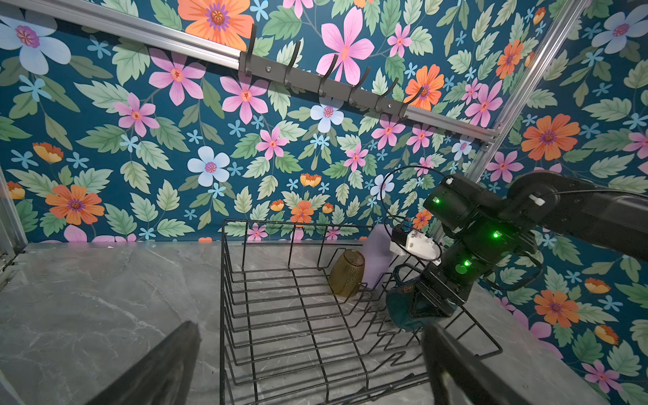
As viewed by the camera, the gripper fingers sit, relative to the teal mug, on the left.
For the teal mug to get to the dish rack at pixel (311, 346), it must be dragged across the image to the left.
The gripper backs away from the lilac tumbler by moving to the left.
